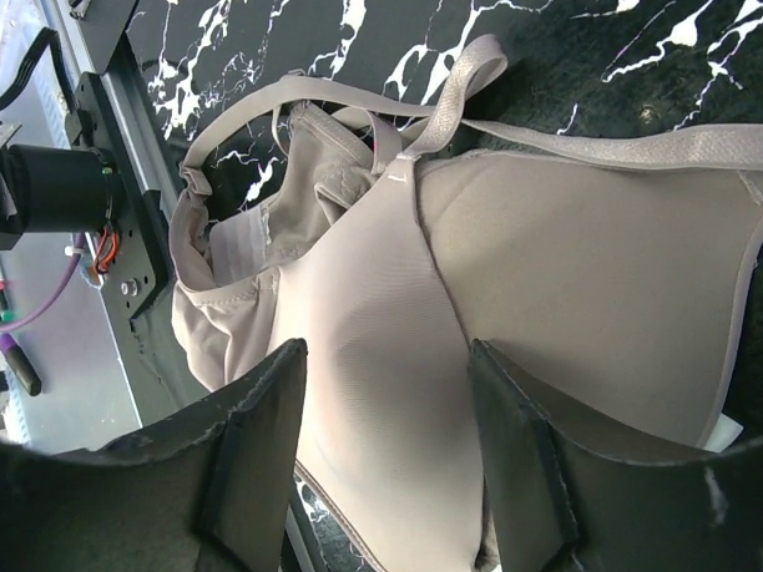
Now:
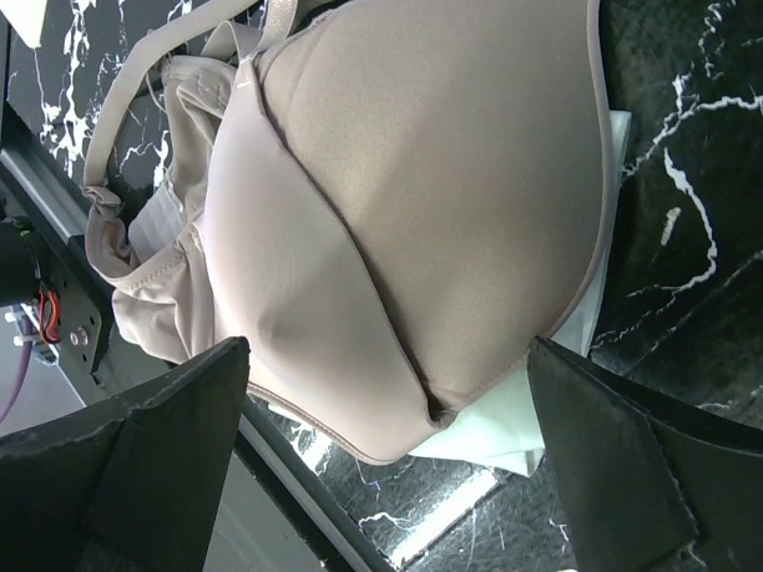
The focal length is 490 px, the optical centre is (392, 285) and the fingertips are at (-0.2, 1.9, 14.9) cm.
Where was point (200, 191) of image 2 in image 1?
[294, 241]
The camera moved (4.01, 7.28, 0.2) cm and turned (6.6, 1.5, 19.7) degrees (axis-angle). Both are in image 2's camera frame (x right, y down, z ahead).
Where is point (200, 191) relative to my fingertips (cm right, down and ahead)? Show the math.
Match in image 1: (294, 241)
Lens distortion: small
Corrected for the turn = (294, 241) rotated by (-6.6, -1.5, -19.7) degrees = (281, 334)
Shift in y = 334 − 191 = 143 px
Pixels from centre = 334 − 285 = 49 px
Depth = (focal length × move down − pixels from centre × move ahead) ÷ shift = (490 × 7.28 − 49 × 0.2) ÷ 143 = (3567.2 − 9.8) ÷ 143 = 3557.4 ÷ 143 = 24.9 cm
Right of the camera = (x − centre x) × depth ÷ focal length = (200 − 392) × 24.9 ÷ 490 = -9.8 cm
Down from the camera = (y − centre y) × depth ÷ focal length = (191 − 285) × 24.9 ÷ 490 = -4.8 cm
From the fingertips = (right, down, depth) − fingertips = (-9.8, -4.8, 24.9) − (-0.2, 1.9, 14.9) = (-9.6, -6.7, 10.0) cm
If I closed now, would that point be between the fingertips? no
